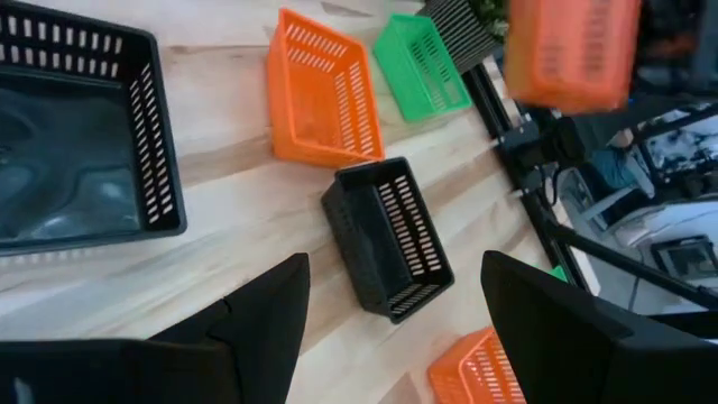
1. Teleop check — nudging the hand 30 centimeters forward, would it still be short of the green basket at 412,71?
Yes
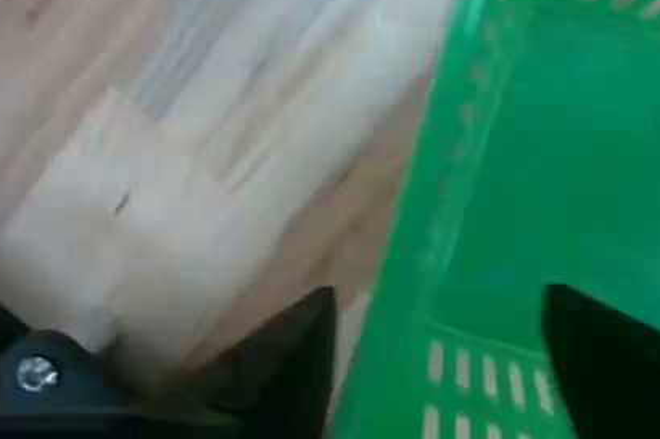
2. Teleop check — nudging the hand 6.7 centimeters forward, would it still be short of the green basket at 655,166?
No
